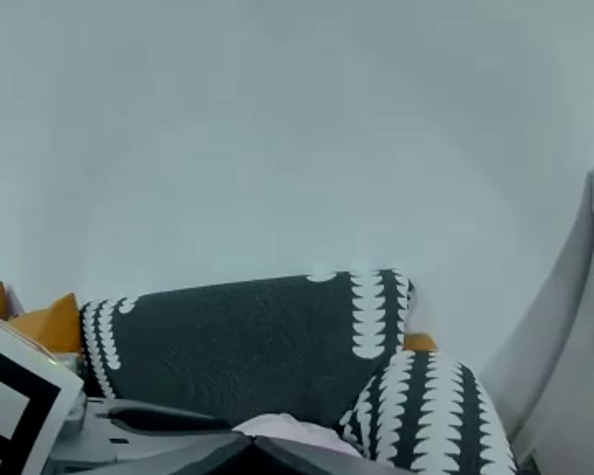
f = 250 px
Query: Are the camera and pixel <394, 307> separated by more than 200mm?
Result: yes
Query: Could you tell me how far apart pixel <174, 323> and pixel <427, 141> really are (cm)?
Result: 47.6cm
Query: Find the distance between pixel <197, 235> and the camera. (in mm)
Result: 407mm
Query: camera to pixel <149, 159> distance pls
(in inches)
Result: 15.5in
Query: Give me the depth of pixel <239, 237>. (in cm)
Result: 40.1cm
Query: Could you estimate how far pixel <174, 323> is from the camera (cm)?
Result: 37.3cm
